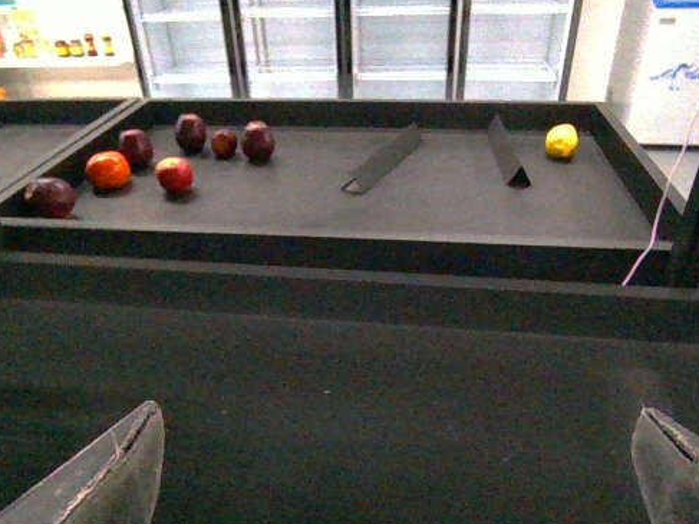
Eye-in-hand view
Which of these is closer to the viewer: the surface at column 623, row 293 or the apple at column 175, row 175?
The surface at column 623, row 293.
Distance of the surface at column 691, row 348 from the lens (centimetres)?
74.4 centimetres.
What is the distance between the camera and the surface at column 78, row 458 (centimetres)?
7.8 centimetres.
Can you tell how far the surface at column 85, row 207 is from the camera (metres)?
1.146 metres.
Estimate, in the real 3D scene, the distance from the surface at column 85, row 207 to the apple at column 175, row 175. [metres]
0.188 metres.
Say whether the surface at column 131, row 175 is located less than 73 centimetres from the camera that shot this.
No.
